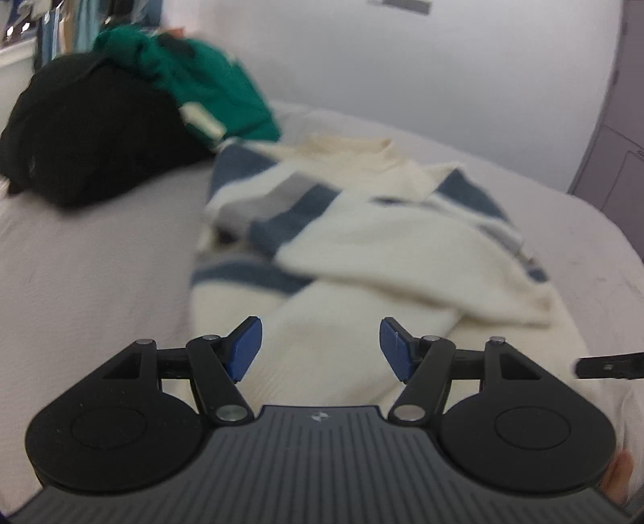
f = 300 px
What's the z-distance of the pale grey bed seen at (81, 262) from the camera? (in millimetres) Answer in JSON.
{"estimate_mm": 269}
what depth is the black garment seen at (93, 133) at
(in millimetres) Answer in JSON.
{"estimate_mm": 301}
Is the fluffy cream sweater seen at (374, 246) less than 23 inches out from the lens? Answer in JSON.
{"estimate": true}
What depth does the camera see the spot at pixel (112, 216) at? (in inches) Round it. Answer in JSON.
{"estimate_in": 13}
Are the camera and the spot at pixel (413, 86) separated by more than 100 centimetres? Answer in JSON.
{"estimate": true}
